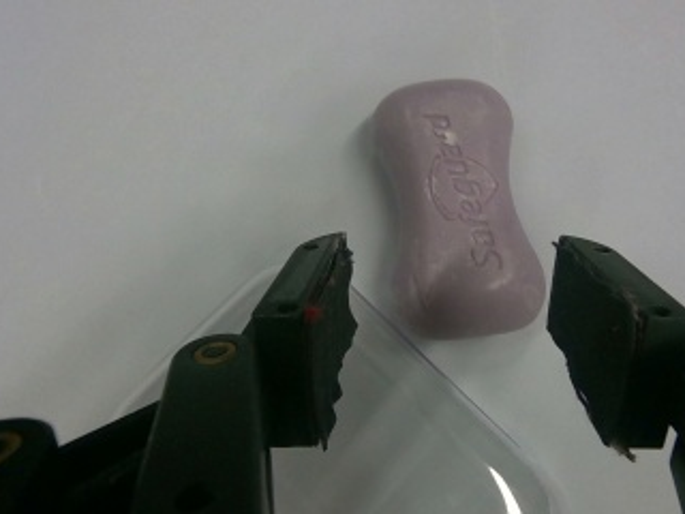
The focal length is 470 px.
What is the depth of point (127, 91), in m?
0.19
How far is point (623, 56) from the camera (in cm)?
19.9
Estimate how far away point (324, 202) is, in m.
0.18
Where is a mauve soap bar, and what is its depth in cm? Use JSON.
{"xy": [469, 273], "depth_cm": 14.4}
